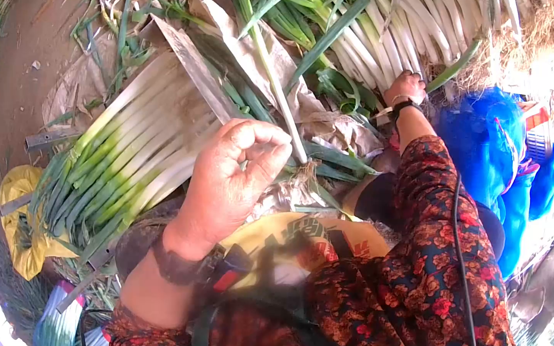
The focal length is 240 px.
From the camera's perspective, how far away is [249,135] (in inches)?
8.36

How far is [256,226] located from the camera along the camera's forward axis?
411mm

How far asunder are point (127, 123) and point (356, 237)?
574 millimetres

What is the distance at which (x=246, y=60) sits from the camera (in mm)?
565

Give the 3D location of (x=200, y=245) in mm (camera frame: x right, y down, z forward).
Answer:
(-68, 64, 195)

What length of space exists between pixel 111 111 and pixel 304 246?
531 millimetres

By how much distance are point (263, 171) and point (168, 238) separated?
11.0 centimetres

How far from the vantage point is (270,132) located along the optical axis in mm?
223

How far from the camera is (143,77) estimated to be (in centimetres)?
42.5

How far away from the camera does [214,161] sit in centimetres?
19.3

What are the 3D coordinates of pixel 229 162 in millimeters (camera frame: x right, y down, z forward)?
(-41, -9, 199)

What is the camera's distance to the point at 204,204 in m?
0.185

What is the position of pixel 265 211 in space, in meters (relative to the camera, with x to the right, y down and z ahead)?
(-0.037, 0.120, 0.727)

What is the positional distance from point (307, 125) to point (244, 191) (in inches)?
17.76

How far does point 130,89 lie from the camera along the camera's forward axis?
42.7 centimetres

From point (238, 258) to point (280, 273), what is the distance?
0.587 feet

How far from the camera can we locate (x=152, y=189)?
48.3 cm
